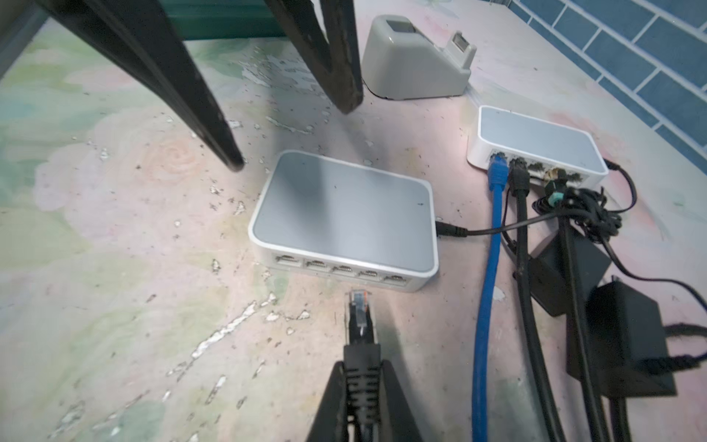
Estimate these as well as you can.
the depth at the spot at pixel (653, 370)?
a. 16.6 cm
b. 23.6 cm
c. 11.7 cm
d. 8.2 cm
c. 11.7 cm
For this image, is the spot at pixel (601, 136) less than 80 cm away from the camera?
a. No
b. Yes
b. Yes
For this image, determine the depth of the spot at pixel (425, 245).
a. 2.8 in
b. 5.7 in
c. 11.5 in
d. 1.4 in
b. 5.7 in
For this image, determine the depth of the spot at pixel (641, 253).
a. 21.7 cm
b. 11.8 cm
a. 21.7 cm
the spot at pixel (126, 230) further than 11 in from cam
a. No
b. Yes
a. No
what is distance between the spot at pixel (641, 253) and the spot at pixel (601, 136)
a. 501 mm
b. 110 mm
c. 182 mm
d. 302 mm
c. 182 mm
